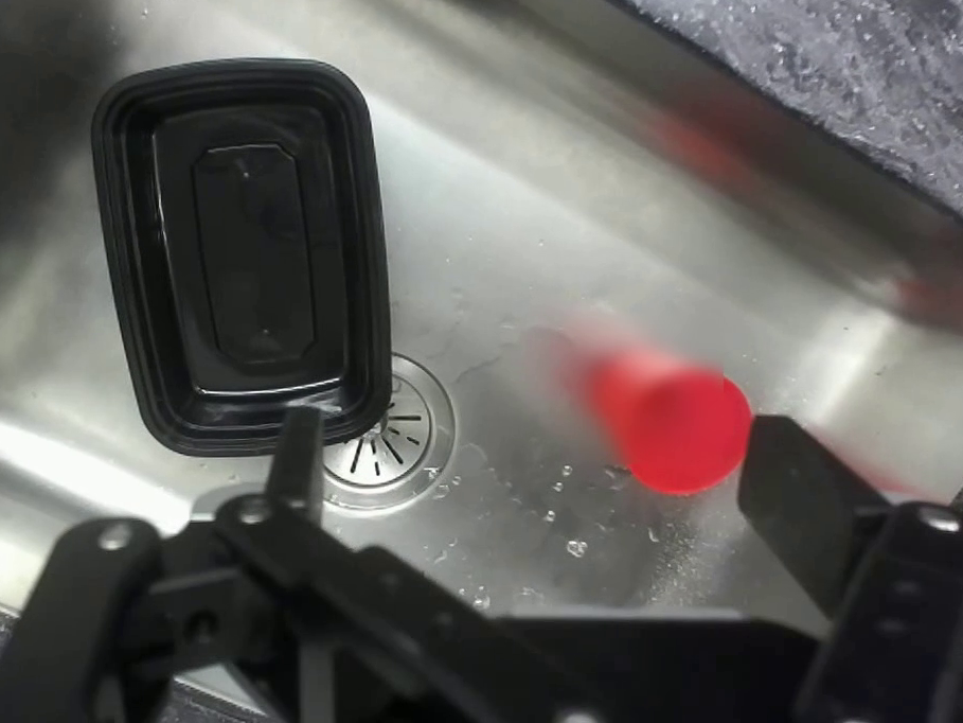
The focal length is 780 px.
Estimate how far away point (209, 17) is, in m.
0.436
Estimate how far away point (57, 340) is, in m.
0.484
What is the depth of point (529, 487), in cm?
54.6
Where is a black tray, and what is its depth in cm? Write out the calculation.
Location: (231, 138)
Endpoints: (111, 274), (383, 237)
Apparent span = sqrt((383 - 111)**2 + (274 - 237)**2) = 275 px
True span ~ 15.3 cm
Depth = focal length * true span / apparent span = 780 * 15.3 / 275 = 43.4 cm
